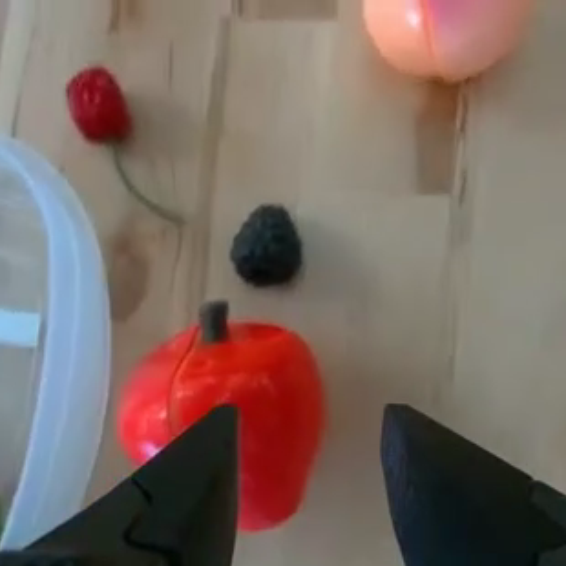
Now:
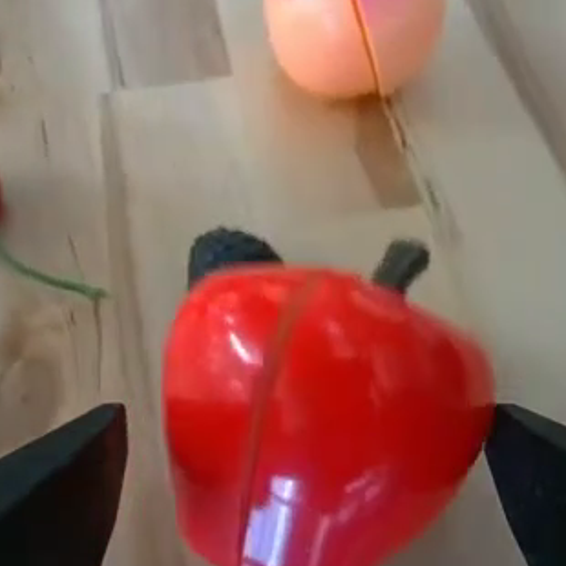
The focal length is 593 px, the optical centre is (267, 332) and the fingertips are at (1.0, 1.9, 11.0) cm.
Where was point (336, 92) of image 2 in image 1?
[408, 72]
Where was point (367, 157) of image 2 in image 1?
[423, 137]
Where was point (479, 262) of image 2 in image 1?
[474, 262]
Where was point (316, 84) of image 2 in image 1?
[393, 60]
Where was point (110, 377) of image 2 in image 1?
[180, 282]
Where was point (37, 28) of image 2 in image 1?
out of view
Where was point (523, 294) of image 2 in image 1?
[495, 299]
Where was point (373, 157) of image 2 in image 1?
[428, 138]
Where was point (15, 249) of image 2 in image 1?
[134, 170]
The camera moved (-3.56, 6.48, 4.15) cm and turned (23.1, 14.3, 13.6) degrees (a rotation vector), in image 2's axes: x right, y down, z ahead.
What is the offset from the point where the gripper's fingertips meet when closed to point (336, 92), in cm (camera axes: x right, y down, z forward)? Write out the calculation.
Same point in image 1: (408, 72)
Lens distortion: small
Corrected for the turn = (408, 72) rotated by (-23.1, -14.3, -13.6) degrees = (220, 321)
Shift in y = 321 - 92 = 229 px
Pixels from centre = 321 - 332 = -11 px
Depth = (focal length * move down - pixels from centre * move ahead) / shift = (593 * 6.48 - (-11) * 4.15) / 229 = (3842.64 - (-45.65)) / 229 = 3888.29 / 229 = 17.0 cm
Right of the camera = (x - centre x) * depth / focal length = (336 - 267) * 17.0 / 593 = 2.0 cm
Down from the camera = (y - centre y) * depth / focal length = (92 - 332) * 17.0 / 593 = -6.9 cm
Offset = (right, down, depth) - fingertips = (2.0, -6.9, 17.0) - (1.0, 1.9, 11.0) = (1.0, -8.8, 6.0) cm
Between the fingers? no
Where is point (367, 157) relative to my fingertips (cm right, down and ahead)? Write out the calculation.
Same point in image 1: (423, 137)
Lens distortion: small
Corrected for the turn = (423, 137) rotated by (-23.1, -14.3, -13.6) degrees = (248, 372)
Shift in y = 372 - 157 = 215 px
Pixels from centre = 372 - 332 = 40 px
Depth = (focal length * move down - pixels from centre * move ahead) / shift = (593 * 6.48 - 40 * 4.15) / 215 = (3842.64 - 166) / 215 = 3676.64 / 215 = 17.1 cm
Right of the camera = (x - centre x) * depth / focal length = (367 - 267) * 17.1 / 593 = 2.9 cm
Down from the camera = (y - centre y) * depth / focal length = (157 - 332) * 17.1 / 593 = -5.0 cm
Offset = (right, down, depth) - fingertips = (2.9, -5.0, 17.1) - (1.0, 1.9, 11.0) = (1.9, -6.9, 6.1) cm
Between the fingers? no
